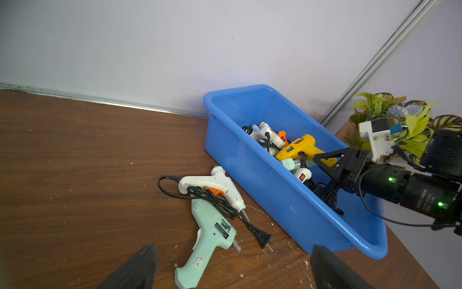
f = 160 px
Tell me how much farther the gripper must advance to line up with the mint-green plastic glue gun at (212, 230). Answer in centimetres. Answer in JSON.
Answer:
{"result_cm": 12}
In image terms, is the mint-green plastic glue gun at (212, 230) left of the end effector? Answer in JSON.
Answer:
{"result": true}
